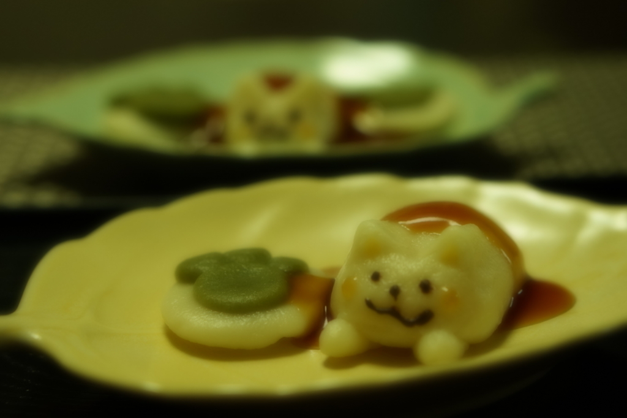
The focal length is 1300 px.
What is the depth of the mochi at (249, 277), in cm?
44.7
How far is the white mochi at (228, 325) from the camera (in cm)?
44.4
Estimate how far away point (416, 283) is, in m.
0.425
